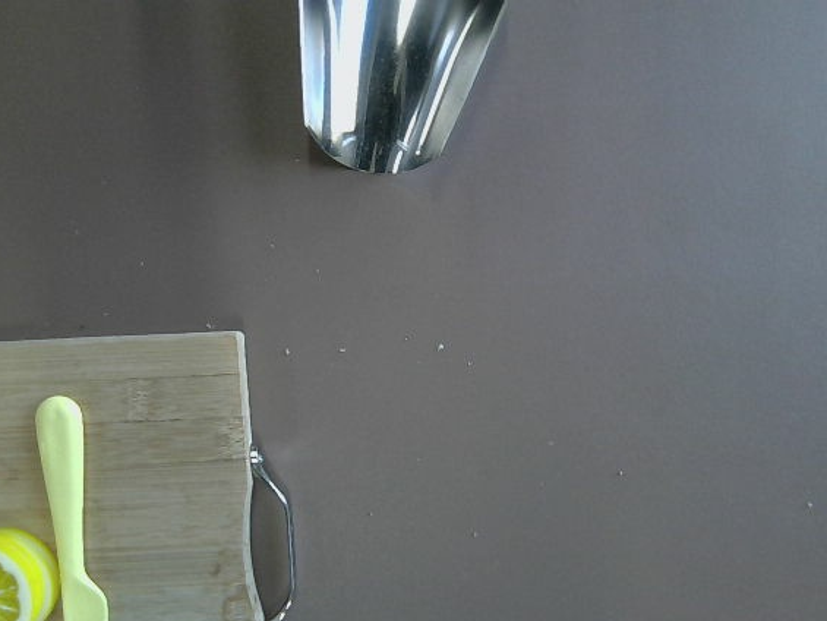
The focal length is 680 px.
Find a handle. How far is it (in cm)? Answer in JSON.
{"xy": [60, 435], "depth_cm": 33.6}
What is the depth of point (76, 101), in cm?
33.7
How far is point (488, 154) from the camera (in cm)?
34.6
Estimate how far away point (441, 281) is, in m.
0.354
